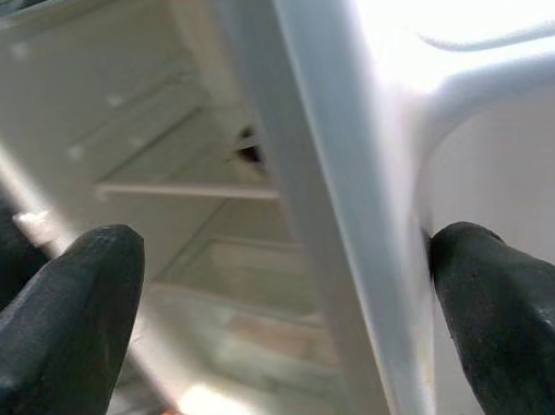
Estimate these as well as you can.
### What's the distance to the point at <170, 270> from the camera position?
64.1 cm

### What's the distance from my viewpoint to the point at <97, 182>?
54.6 cm

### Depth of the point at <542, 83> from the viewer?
7.9 cm

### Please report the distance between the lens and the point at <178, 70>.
62.1 cm

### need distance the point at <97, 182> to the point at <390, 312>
52.1 cm

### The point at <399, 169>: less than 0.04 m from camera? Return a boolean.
false

